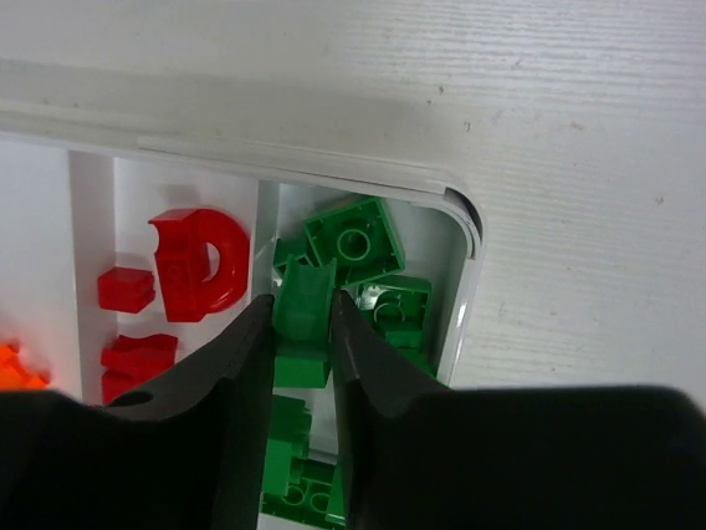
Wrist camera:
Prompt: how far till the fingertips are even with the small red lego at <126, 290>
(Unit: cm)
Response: 4.8 cm

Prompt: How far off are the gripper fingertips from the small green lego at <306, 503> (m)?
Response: 0.156 m

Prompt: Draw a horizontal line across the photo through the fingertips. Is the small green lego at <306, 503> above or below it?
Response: below

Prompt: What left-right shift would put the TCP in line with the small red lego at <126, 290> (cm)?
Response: left by 8.5 cm

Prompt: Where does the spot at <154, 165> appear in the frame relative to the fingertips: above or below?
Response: above

